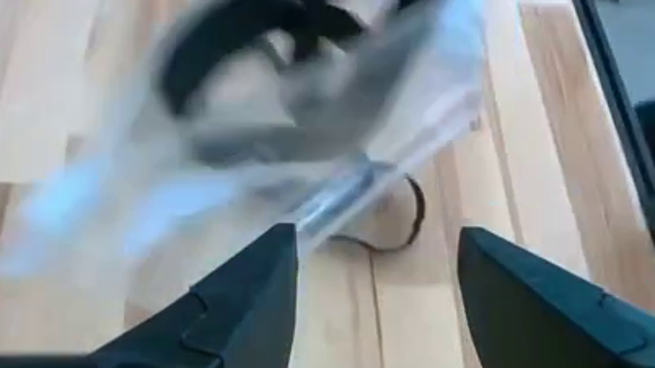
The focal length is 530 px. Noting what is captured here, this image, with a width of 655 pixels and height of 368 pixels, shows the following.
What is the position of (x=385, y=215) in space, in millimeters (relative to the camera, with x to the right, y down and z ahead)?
(35, 19, 317)

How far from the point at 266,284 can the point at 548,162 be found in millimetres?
318

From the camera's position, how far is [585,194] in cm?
34.5

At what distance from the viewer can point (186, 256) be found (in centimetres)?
29.1

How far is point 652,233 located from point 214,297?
0.346m

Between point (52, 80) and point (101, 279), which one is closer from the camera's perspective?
point (101, 279)

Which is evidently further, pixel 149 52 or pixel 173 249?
pixel 149 52

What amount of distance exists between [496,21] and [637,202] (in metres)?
0.166

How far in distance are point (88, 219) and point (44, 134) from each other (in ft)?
0.201

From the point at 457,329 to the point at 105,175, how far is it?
218 millimetres

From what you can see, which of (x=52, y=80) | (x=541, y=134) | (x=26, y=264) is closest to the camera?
(x=26, y=264)

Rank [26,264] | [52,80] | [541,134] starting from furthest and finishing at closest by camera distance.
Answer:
1. [541,134]
2. [52,80]
3. [26,264]

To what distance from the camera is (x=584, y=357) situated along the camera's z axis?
0.062 meters

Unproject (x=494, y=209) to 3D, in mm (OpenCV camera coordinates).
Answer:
(105, 16, 331)

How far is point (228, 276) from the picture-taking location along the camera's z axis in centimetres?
8.0

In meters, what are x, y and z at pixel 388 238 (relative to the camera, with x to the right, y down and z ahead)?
(0.036, 0.032, 0.312)

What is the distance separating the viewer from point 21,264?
27.7 centimetres

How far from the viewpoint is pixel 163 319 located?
6.7cm

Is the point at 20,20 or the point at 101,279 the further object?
the point at 20,20

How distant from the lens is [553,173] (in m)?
0.349

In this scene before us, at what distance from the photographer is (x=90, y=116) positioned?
1.041 feet

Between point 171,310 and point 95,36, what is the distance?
1.055ft

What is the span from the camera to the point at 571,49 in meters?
0.398
